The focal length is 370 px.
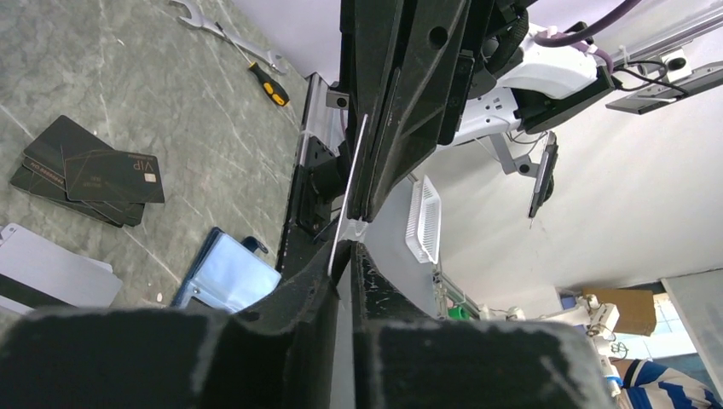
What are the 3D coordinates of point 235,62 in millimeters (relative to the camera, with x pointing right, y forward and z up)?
(-197, 576, 227)

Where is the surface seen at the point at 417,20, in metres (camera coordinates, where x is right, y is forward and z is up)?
(0.024, 0.153, 0.078)

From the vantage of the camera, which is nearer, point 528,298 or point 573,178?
point 573,178

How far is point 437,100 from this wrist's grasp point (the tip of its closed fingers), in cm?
8.8

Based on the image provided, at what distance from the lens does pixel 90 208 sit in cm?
32.0

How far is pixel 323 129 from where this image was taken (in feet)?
2.384

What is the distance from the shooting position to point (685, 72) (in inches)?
26.72

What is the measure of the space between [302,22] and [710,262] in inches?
96.59

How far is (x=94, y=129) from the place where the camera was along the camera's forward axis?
1.163 ft

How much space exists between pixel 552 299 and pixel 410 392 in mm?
2666

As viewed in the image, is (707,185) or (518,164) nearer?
(518,164)

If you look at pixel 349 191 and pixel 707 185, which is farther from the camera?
pixel 707 185

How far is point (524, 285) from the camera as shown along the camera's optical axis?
216.7 cm

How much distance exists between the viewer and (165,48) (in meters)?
0.466

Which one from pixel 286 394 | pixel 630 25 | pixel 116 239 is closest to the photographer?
pixel 286 394

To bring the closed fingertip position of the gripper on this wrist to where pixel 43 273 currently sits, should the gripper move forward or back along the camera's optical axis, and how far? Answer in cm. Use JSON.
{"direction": "forward", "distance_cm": 12.8}

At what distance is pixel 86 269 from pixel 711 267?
281.2 cm

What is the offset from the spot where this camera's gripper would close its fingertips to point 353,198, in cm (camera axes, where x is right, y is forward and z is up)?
(0.3, 0.0, 2.1)

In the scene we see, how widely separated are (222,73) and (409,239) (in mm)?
542

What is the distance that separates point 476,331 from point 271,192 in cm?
53.1

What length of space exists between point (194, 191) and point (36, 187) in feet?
0.498

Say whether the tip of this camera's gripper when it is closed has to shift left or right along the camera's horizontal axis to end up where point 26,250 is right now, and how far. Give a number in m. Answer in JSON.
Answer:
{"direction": "left", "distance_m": 0.246}

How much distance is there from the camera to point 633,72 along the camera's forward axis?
0.715 meters

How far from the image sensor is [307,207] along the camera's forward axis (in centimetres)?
58.4

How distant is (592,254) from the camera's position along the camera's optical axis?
184.8cm

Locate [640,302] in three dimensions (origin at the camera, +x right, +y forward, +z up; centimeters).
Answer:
(173.5, 225.2, -59.1)

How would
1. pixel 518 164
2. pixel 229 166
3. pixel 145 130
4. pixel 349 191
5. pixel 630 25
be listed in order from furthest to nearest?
pixel 518 164, pixel 630 25, pixel 229 166, pixel 145 130, pixel 349 191
